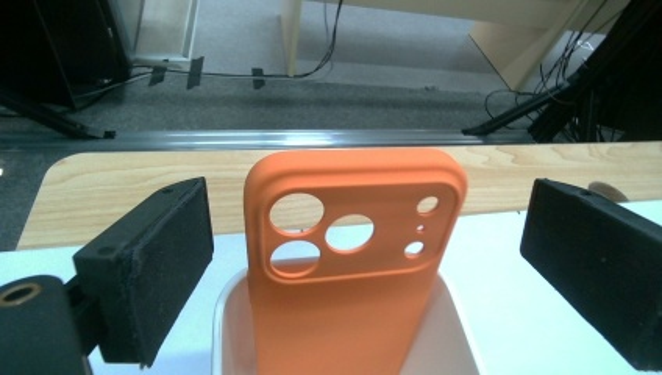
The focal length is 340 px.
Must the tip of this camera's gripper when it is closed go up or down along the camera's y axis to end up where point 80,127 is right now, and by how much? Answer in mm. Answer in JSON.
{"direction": "up", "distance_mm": 188}

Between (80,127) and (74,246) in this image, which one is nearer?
(74,246)

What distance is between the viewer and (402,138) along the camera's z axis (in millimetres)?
1345

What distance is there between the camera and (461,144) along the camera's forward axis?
4.571 ft

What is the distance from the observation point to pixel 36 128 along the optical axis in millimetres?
1060

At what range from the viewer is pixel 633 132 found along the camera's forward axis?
1.25 m

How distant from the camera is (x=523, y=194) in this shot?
359 millimetres

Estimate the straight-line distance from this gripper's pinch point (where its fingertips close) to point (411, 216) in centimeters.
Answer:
2.1

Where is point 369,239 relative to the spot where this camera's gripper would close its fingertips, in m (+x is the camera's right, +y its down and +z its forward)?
(0.004, 0.017, 0.011)

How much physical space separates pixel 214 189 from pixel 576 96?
146.9cm

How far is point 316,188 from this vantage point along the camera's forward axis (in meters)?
0.10

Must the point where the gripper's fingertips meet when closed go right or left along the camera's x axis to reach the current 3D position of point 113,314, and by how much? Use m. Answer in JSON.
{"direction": "left", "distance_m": 0.050}

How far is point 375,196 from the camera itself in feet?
0.36

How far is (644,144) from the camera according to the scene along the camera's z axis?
17.89 inches

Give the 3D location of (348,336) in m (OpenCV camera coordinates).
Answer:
(0.008, 0.068, 0.154)

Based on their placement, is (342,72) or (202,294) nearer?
(202,294)

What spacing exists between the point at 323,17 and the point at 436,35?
2.357 feet

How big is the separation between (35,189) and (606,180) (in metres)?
1.27

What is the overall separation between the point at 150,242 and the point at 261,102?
1363 mm

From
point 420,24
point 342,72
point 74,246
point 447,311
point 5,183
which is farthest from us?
point 420,24

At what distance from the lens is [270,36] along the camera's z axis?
65.08 inches

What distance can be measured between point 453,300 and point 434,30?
7.258 ft

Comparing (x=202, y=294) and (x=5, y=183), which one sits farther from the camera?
(x=5, y=183)

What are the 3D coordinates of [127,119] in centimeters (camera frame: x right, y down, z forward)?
(-71.2, -23.8, 117.6)

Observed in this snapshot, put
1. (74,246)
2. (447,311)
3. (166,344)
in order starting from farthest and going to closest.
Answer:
(74,246) > (166,344) > (447,311)

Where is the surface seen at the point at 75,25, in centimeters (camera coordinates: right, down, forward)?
(-80.2, -50.8, 105.5)

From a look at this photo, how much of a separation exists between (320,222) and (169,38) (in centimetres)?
167.9
